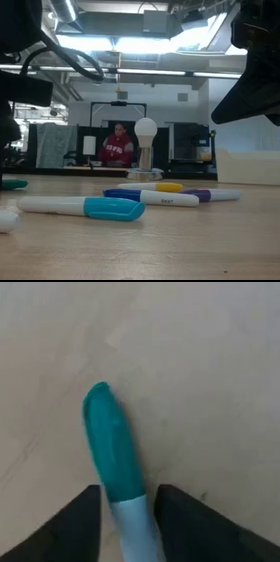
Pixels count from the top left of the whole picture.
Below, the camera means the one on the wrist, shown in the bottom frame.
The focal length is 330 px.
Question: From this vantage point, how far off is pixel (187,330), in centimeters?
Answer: 10.5 cm.

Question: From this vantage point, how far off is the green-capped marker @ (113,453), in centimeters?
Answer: 9.7 cm.

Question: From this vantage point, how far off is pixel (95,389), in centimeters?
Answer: 10.2 cm.

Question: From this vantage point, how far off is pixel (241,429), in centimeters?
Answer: 10.1 cm.

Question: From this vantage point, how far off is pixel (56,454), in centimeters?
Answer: 11.1 cm.

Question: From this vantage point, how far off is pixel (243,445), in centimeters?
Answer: 10.1 cm.

